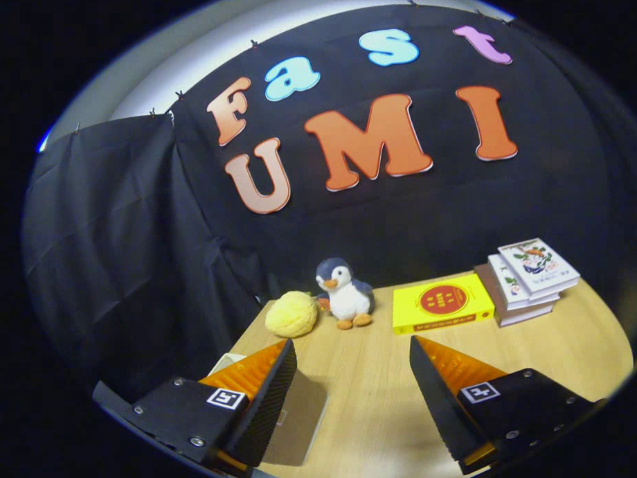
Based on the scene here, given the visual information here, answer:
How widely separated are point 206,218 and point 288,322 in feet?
2.712

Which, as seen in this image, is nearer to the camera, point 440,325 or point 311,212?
point 440,325

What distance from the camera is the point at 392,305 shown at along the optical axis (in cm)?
62.0

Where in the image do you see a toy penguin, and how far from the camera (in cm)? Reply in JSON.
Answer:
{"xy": [345, 294], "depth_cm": 59.7}

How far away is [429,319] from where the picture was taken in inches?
18.29

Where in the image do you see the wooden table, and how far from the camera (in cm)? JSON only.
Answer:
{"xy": [369, 406], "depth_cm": 32.0}

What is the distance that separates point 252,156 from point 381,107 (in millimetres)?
537

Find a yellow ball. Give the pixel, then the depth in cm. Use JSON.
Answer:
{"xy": [291, 314], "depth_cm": 60.6}

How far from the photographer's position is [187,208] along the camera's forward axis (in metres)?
1.030

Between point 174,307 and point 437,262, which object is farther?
point 174,307

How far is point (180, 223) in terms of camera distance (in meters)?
1.010

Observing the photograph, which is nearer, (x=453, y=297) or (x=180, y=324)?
(x=453, y=297)

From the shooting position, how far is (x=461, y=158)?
55.3cm

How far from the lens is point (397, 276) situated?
80.5 cm

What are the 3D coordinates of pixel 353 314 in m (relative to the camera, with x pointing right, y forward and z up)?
(0.092, 0.588, -0.237)

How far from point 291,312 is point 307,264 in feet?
1.238

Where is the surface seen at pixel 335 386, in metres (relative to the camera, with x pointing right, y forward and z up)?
(0.025, 0.403, -0.375)

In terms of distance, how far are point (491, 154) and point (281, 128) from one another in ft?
2.386

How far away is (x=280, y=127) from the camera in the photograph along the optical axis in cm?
75.1

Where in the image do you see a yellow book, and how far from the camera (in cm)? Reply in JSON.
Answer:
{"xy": [442, 303], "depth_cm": 49.7}

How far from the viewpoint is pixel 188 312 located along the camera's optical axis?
966mm
